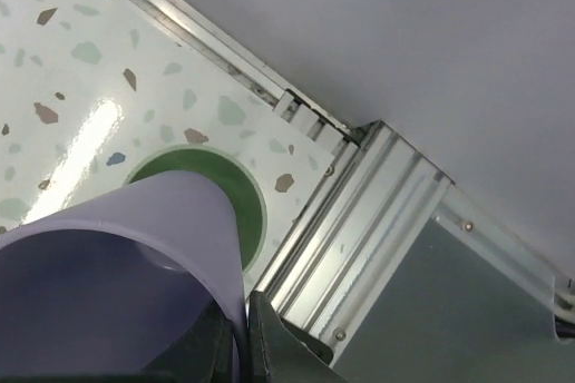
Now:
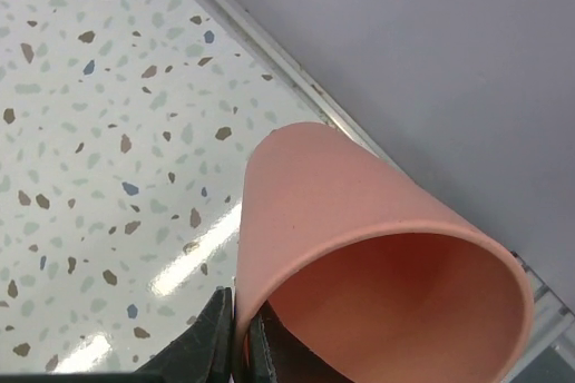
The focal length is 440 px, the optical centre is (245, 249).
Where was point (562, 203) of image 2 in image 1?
[427, 47]
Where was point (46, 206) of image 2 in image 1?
out of view
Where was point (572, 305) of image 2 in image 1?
[445, 168]
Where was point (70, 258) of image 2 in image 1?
out of view
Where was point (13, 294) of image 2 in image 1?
out of view
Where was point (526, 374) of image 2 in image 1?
[412, 255]
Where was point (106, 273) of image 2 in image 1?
out of view
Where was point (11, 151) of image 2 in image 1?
out of view
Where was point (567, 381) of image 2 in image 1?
[451, 250]
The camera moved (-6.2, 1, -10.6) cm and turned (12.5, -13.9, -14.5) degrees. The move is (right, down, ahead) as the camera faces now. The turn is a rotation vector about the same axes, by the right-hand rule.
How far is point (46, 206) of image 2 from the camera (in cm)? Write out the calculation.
Same point in image 1: out of view, so can't triangulate
Depth ≈ 50.3 cm
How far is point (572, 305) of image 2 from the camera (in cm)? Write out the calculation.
Same point in image 1: (445, 168)
Lens distortion: small
Corrected for the turn = (445, 168) rotated by (-12.5, 13.9, 14.5) degrees = (595, 335)
Disparity in y = 335 - 305 = 30 px
Pixels from centre = 335 - 249 = 86 px
Depth = (focal length · move down - pixels from centre · move ahead) / disparity = (440 · 1 - 86 · (-10.6)) / 30 = (440 - (-911.6)) / 30 = 1351.6 / 30 = 45.1 cm
